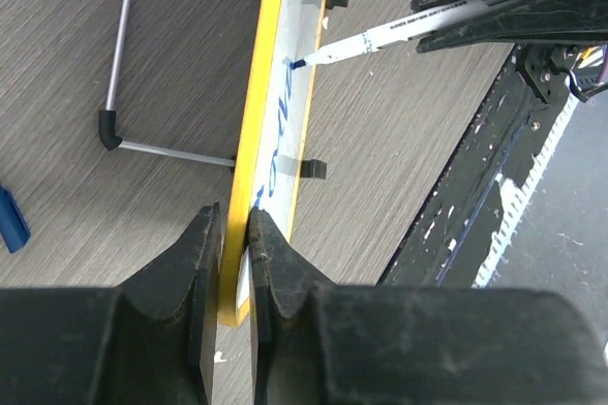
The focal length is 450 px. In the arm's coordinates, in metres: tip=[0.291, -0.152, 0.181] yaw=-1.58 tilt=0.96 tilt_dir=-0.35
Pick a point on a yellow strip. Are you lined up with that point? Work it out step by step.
Yellow strip: pixel (231, 316)
Where the gripper would land if it went straight down: (127, 192)
Error right in the picture ≈ -0.008 m (as if seen from straight overhead; perspective puts the point's pixel right of the landing spot)
Error up in the picture ≈ -0.026 m
Picture right, in the arm's axes = (cos(yaw), sin(yaw)) = (cos(-1.58), sin(-1.58)) = (-0.009, -1.000)
Picture up, in the arm's axes = (-sin(yaw), cos(yaw)) = (1.000, -0.009)
Move = error right × picture right + error up × picture up = -0.008 × (-0.009, -1.000) + (-0.026) × (1.000, -0.009) = (-0.026, 0.008) m
New position = tip + move = (0.291, -0.152) + (-0.026, 0.008) = (0.265, -0.144) m
Distance to move = √((-0.026)² + 0.008²) = 0.027 m
Lined up (within 0.02 m)? 0.027 ≥ 0.02, so no
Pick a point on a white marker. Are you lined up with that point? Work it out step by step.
White marker: pixel (434, 19)
Where the gripper would land if it went straight down: (127, 192)
Error right in the picture ≈ 0.089 m
Error up in the picture ≈ 0.077 m
Picture right, in the arm's axes = (cos(yaw), sin(yaw)) = (cos(-1.58), sin(-1.58)) = (-0.009, -1.000)
Picture up, in the arm's axes = (-sin(yaw), cos(yaw)) = (1.000, -0.009)
Move = error right × picture right + error up × picture up = 0.089 × (-0.009, -1.000) + 0.077 × (1.000, -0.009) = (0.076, -0.090) m
New position = tip + move = (0.291, -0.152) + (0.076, -0.090) = (0.367, -0.242) m
Distance to move = √(0.076² + (-0.090)²) = 0.118 m
Lined up (within 0.02 m)? 0.118 ≥ 0.02, so no
